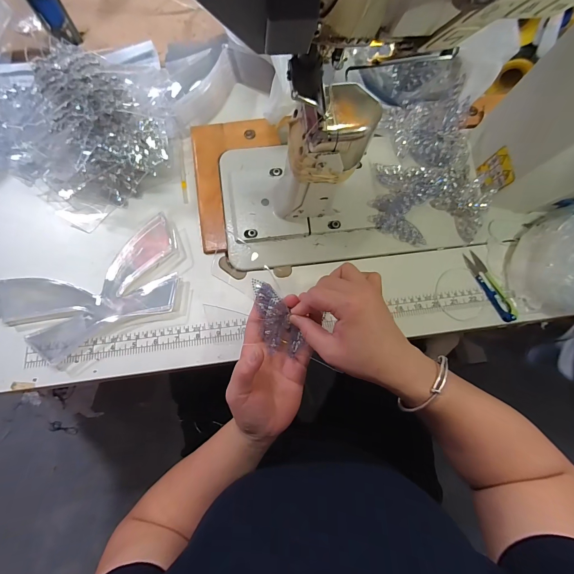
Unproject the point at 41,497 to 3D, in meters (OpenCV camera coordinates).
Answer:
(-0.753, 0.645, 0.957)

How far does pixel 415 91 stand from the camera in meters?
0.46

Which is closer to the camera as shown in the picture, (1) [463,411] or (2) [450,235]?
(1) [463,411]

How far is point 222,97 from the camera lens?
19.64 inches

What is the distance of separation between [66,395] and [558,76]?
3.880 ft

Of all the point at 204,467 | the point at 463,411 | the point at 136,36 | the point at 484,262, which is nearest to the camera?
the point at 463,411

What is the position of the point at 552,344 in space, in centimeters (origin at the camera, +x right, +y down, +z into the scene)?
(41.1, 8.9, 48.3)

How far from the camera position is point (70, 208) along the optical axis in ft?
1.44

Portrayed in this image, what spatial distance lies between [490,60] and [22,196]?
656 mm

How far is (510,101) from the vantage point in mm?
379

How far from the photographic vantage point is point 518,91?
36.8 centimetres

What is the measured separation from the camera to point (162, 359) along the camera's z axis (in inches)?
14.86

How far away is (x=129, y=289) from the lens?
0.40 m

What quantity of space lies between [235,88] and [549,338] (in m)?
0.64

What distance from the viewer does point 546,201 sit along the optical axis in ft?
1.36

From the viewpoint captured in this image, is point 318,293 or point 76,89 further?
point 76,89

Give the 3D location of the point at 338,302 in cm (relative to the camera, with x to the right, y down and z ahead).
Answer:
(4.4, 1.3, 27.0)

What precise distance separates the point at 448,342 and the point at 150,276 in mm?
558

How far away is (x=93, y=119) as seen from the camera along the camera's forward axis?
1.210ft

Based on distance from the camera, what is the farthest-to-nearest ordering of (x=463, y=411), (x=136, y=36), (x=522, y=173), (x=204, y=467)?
(x=136, y=36) > (x=522, y=173) > (x=204, y=467) > (x=463, y=411)

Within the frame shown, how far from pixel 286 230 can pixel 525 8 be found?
11.62 inches

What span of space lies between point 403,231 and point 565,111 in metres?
0.20
